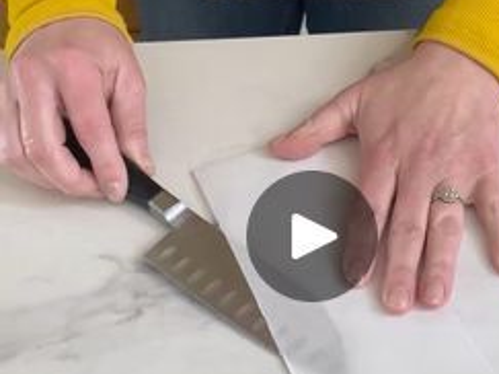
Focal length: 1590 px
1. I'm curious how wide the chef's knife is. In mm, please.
Probably around 50 millimetres.
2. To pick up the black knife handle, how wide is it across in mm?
About 28 millimetres.
